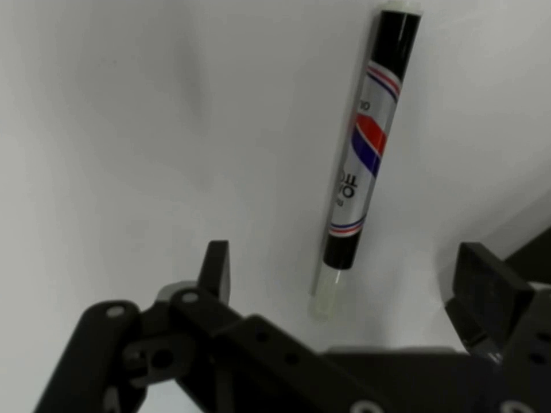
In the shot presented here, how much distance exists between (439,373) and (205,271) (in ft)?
0.237

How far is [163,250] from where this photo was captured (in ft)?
0.732

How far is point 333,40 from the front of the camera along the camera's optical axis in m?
0.178

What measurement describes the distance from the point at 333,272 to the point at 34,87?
0.168 meters

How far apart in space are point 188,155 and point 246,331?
4.96 inches

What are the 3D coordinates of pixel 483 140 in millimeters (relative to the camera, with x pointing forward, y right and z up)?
(188, 91, 29)

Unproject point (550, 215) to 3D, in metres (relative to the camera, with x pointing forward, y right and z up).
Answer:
(0.197, 0.127, -0.004)

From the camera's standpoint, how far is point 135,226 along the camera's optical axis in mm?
219

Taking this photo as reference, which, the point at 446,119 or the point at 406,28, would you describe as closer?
the point at 406,28

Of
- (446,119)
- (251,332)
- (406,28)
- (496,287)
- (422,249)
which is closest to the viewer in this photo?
(251,332)

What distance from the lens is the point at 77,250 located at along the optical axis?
228 mm

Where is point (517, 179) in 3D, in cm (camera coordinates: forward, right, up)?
(19.2, 10.9, 1.2)

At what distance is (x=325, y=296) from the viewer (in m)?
0.213

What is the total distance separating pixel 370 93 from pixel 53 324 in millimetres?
222

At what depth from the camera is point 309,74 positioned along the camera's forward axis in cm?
18.3

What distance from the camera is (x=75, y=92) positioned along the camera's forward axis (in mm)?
196

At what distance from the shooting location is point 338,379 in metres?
0.077

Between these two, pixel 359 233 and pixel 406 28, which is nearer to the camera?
pixel 406 28

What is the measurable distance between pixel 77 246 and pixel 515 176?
222mm

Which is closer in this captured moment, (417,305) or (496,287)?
(496,287)

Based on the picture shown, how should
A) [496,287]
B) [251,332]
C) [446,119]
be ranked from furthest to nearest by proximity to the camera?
[446,119] → [496,287] → [251,332]

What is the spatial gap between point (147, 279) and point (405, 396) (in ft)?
0.579

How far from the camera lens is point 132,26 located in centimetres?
18.3
